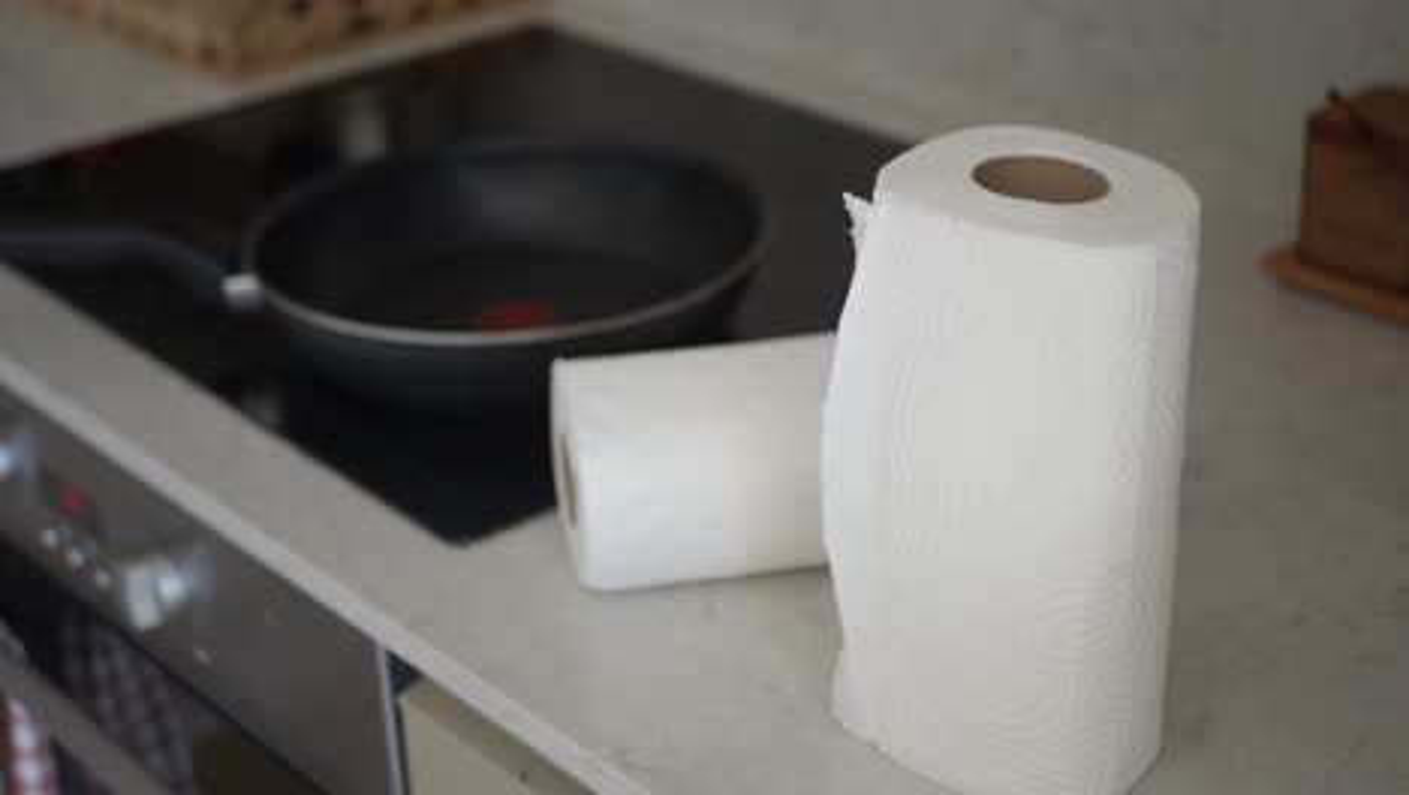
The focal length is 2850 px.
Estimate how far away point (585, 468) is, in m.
1.321
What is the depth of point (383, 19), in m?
2.032
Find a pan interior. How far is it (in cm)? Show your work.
Pixel: (507, 242)
Edge pixels: (254, 254), (754, 224)
Size in pixels = sqrt((754 - 254)^2 + (254 - 224)^2) = 501 px
Real size: about 29.5 cm
Depth = focal length * real size / size in pixels = 2850 * 29.5 / 501 = 167.8 cm
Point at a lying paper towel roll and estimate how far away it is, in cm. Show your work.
Pixel: (690, 462)
Edge pixels: (558, 501), (820, 423)
Size in pixels = sqrt((820 - 558)^2 + (501 - 423)^2) = 273 px
Real size: about 12.8 cm
Depth = focal length * real size / size in pixels = 2850 * 12.8 / 273 = 133.6 cm
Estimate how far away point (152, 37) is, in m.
2.033
